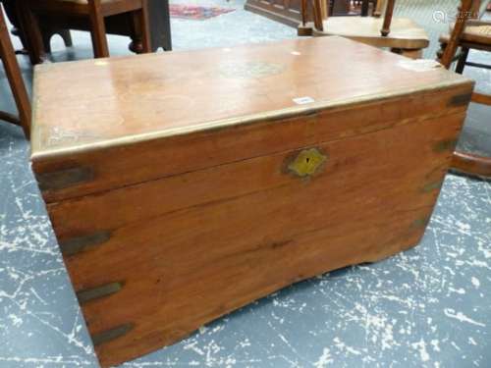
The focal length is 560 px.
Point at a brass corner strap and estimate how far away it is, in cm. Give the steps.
Pixel: (64, 178)
Edge pixels: (38, 183), (92, 173)
Size in the image = √((92 - 38)² + (183 - 173)²) = 55 px
Physical size ≈ 9.3 cm
Depth = focal length × physical size / size in the image = 560 × 9.3 / 55 = 94.7 cm
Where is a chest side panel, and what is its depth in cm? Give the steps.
Pixel: (231, 142)
Edge pixels: (39, 184), (469, 92)
Size in the image = √((469 - 39)² + (184 - 92)²) = 440 px
Physical size ≈ 82.3 cm
Depth = focal length × physical size / size in the image = 560 × 82.3 / 440 = 104.7 cm
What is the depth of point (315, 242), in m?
1.338
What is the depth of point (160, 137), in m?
0.984
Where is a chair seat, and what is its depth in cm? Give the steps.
Pixel: (372, 31)
Edge pixels: (314, 28), (428, 38)
Size in the image = √((428 - 314)² + (38 - 28)²) = 114 px
Physical size ≈ 41.2 cm
Depth = focal length × physical size / size in the image = 560 × 41.2 / 114 = 202.4 cm
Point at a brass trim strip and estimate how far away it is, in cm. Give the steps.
Pixel: (250, 118)
Edge pixels: (30, 157), (470, 82)
Size in the image = √((470 - 30)² + (157 - 82)²) = 446 px
Physical size ≈ 83.5 cm
Depth = focal length × physical size / size in the image = 560 × 83.5 / 446 = 104.8 cm
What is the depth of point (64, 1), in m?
2.214
